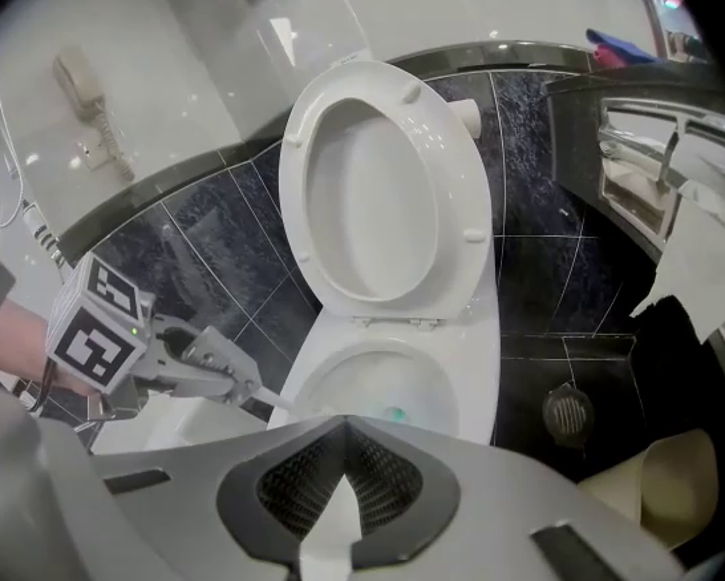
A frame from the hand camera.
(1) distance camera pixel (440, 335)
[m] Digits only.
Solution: 0.363
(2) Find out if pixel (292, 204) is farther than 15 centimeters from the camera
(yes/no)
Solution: Yes
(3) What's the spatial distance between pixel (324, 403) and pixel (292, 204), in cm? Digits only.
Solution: 41.7
